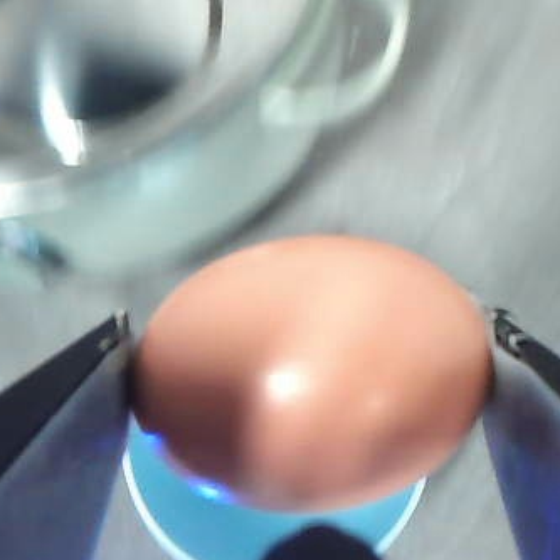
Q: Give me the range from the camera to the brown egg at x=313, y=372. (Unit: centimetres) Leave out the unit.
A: 10.7
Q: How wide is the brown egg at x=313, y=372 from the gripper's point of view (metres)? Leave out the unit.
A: 0.056
